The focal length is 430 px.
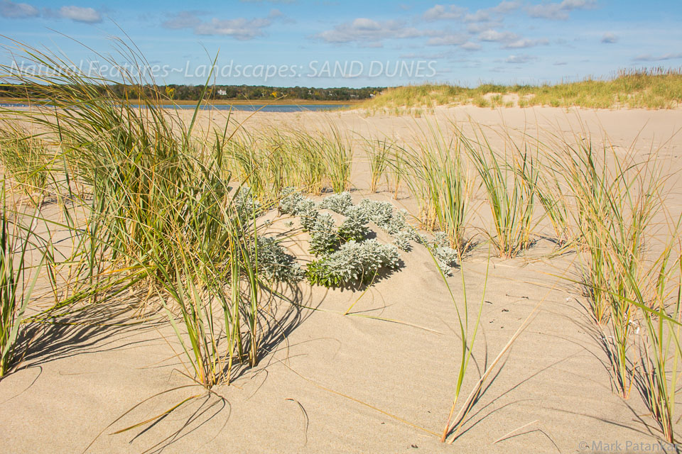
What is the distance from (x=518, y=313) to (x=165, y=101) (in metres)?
2.48

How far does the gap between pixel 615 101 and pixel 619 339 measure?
599 inches

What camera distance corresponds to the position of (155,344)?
1.97m

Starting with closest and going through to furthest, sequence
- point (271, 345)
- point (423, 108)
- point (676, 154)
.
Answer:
point (271, 345) < point (676, 154) < point (423, 108)

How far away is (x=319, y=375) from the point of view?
1840 mm

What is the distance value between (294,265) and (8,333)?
4.51ft

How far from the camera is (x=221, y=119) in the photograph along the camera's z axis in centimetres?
1162

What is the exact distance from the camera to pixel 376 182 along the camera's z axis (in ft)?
17.3

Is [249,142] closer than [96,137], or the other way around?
[96,137]

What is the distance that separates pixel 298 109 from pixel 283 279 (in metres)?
3.54

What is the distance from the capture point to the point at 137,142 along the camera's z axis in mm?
2146

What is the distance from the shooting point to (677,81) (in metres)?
14.0

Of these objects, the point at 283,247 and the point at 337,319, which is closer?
the point at 337,319

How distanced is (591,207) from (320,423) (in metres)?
1.76

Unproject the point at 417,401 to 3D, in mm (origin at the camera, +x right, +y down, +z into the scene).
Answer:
(305, 697, 1709)

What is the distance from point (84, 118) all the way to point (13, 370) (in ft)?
4.02

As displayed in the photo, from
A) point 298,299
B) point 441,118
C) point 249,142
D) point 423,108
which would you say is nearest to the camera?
point 298,299

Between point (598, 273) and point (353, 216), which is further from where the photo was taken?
point (353, 216)

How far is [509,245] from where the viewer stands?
3205mm

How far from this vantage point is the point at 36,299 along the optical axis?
203 cm

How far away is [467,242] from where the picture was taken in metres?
3.47

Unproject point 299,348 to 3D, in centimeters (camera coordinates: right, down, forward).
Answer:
(-20, 58, 202)

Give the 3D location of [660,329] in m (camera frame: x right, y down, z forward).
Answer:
(1.07, 0.34, 1.43)
